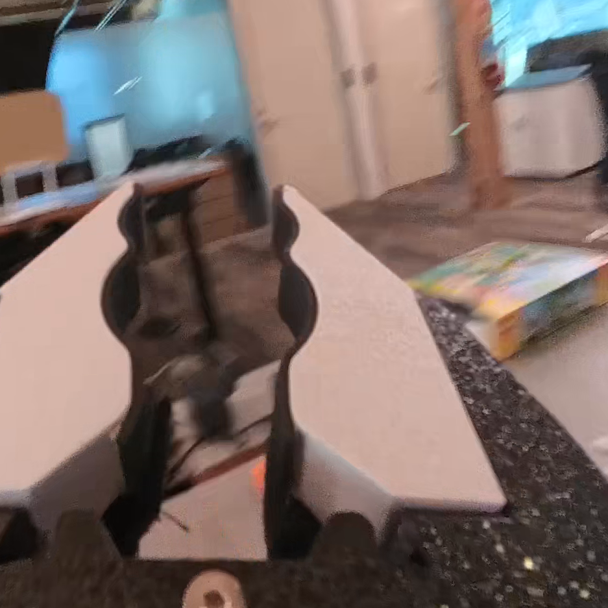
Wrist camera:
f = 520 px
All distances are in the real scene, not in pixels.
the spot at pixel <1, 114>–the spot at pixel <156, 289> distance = 2.19 meters
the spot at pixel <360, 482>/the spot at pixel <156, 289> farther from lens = the spot at pixel <156, 289>
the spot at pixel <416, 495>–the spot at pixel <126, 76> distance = 4.20 meters
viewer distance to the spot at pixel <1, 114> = 1.34 meters
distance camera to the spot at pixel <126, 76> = 3.62 meters
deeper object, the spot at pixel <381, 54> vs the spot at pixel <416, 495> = the spot at pixel <381, 54>
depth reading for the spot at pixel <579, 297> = 0.80 meters
